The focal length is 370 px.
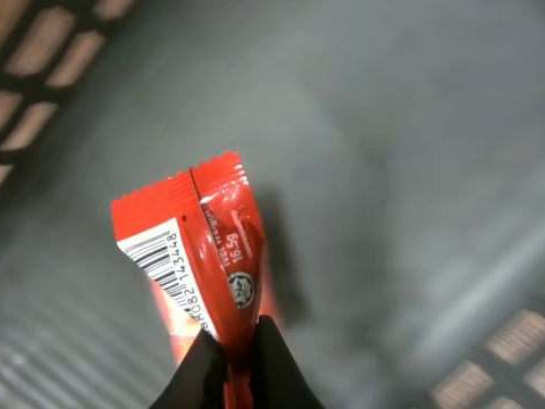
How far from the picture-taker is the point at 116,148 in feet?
0.594

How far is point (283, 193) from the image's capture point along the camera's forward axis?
189mm

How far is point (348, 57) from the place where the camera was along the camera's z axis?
17.9 centimetres

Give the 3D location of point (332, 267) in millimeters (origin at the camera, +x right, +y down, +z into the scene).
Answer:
(30, 33, 195)

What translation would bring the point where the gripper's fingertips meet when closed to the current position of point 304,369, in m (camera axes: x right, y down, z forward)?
(0.026, 0.056, 0.108)

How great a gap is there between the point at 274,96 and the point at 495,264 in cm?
14.0

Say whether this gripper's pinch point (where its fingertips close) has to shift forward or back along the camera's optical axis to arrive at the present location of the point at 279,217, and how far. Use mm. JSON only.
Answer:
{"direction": "forward", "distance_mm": 96}

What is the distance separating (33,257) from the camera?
7.43 inches

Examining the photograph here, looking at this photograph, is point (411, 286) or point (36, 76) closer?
point (36, 76)

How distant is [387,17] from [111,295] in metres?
0.198

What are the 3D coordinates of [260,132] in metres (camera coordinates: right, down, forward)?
(-0.006, -0.036, 0.183)

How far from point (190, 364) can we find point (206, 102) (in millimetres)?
139

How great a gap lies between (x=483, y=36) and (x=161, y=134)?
0.522ft

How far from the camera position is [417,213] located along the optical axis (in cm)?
19.1

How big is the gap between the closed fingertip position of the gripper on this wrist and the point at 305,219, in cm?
10.3

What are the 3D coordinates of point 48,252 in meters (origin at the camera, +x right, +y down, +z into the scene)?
(-0.121, 0.026, 0.189)

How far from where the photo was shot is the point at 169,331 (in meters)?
0.198

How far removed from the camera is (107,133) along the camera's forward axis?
0.588 ft

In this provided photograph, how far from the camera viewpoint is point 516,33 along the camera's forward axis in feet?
0.586

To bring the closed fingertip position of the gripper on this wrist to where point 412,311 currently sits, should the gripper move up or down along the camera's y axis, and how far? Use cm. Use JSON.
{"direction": "down", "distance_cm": 2.2}

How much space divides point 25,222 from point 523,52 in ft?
0.853

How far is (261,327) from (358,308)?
126 mm

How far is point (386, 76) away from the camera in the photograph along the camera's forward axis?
18.1 centimetres

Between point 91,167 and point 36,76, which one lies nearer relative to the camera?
point 36,76
